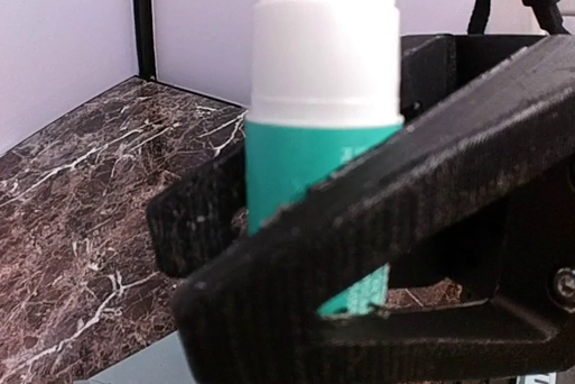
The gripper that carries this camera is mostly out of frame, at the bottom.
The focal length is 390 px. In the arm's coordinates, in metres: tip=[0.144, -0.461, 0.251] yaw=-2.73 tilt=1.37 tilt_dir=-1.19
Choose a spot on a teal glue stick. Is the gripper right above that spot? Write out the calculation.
Teal glue stick: pixel (327, 43)
Where the gripper would land: (315, 372)
Gap right in the picture ≈ -0.009 m, ignoring height (the point only appears right of the landing spot because of the viewpoint)
Gap up in the picture ≈ 0.004 m
Picture right, in the arm's axes = (cos(yaw), sin(yaw)) = (cos(-2.73), sin(-2.73)) = (-0.916, -0.400)
Picture up, in the arm's axes = (-sin(yaw), cos(yaw)) = (0.400, -0.916)
Move = gap right × picture right + gap up × picture up = -0.009 × (-0.916, -0.400) + 0.004 × (0.400, -0.916) = (0.010, 0.000) m
Target = tip + move = (0.144, -0.461) + (0.010, 0.000) = (0.154, -0.461) m
Distance to move = √(0.010² + 0.000²) = 0.010 m
Lined up (within 0.02 m)? 0.010 < 0.02, so yes
